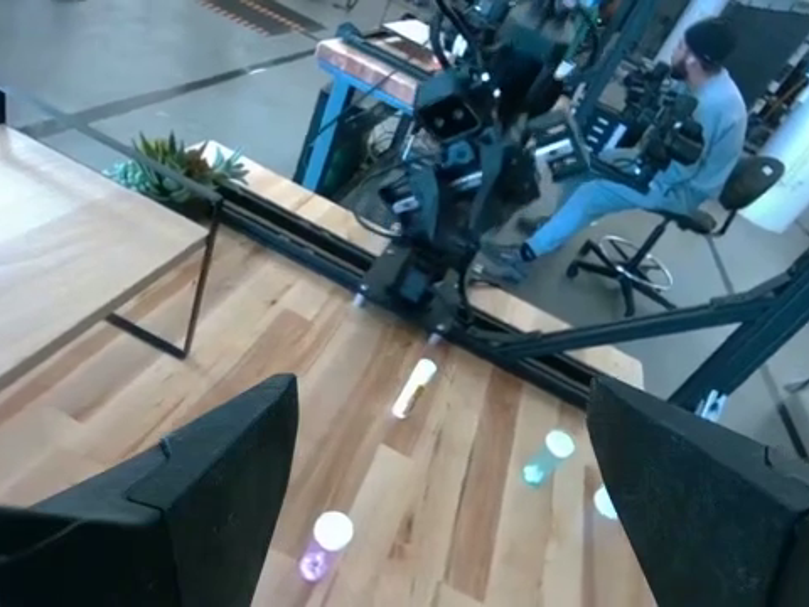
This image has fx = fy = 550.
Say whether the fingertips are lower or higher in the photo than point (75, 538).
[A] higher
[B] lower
[A]
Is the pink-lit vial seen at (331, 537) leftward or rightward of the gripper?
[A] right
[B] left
[B]
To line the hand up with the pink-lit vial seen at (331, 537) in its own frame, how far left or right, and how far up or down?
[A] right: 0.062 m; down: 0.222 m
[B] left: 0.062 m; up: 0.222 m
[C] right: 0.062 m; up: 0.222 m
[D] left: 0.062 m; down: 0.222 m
[D]
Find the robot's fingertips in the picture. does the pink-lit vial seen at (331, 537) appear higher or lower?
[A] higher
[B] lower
[B]
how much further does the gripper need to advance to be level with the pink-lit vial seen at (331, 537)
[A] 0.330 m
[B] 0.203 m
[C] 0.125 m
[B]
